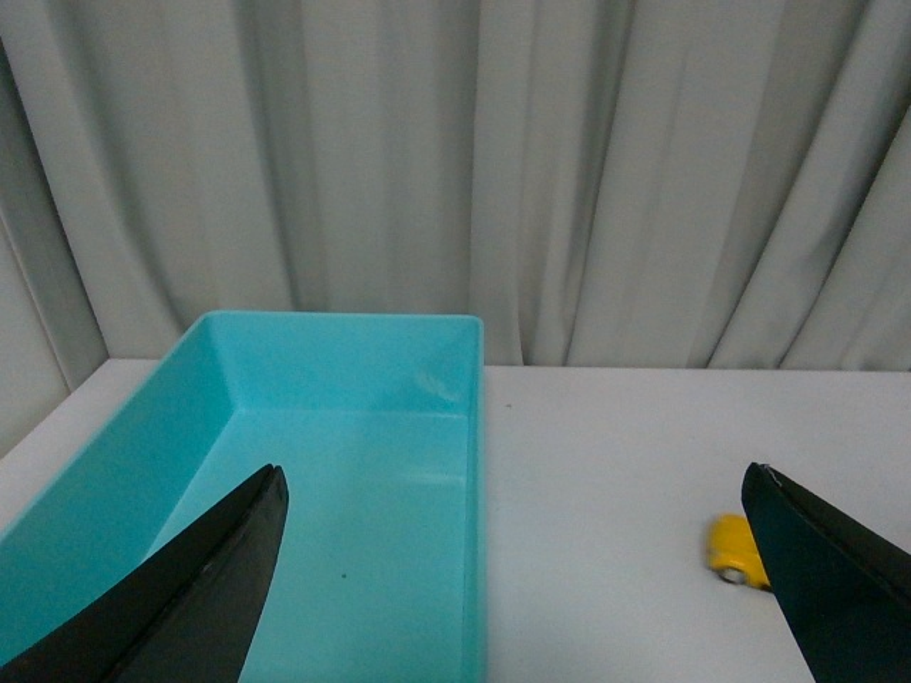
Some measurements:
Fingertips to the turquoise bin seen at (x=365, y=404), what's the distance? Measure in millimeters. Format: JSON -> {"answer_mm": 419}
